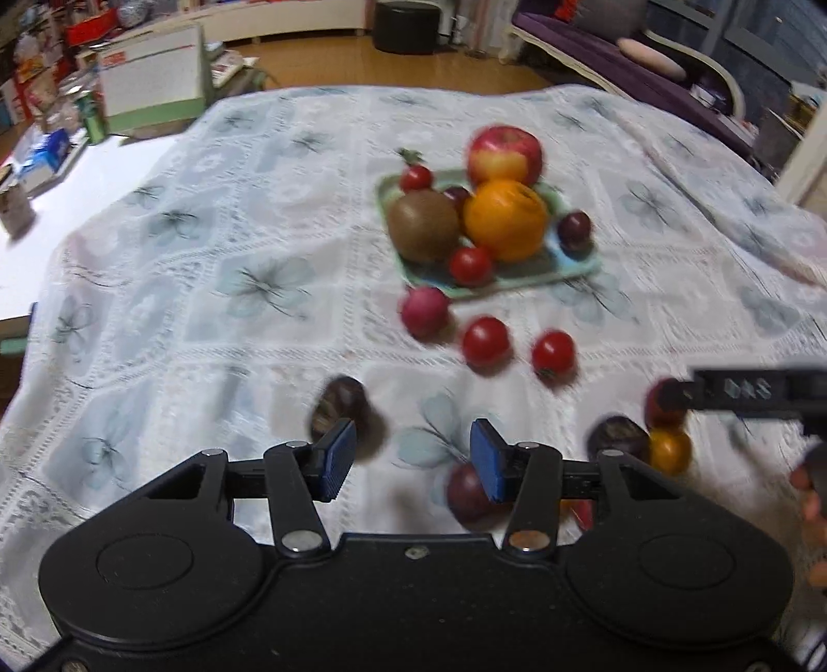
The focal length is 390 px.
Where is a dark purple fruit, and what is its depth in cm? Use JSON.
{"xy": [465, 494], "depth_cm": 19.8}
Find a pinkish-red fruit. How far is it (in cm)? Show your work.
Location: (425, 310)
Edge pixels: (400, 317), (450, 311)
Size in pixels = √((450 - 400)² + (317 - 311)²) = 50 px
True size ≈ 3.4 cm
Depth = focal length × true size / size in pixels = 390 × 3.4 / 50 = 26.5 cm
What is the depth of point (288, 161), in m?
0.400
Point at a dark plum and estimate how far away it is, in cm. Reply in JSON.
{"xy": [575, 230], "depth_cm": 32.4}
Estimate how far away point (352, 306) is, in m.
0.274
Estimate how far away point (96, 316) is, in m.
0.303
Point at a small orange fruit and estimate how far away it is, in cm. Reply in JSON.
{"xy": [670, 450], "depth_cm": 20.6}
